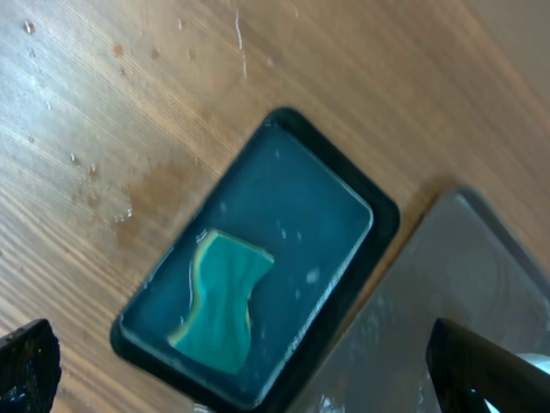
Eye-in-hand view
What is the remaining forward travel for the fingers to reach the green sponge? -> 22.1 cm along the approach axis.
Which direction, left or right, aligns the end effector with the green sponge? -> The green sponge? left.
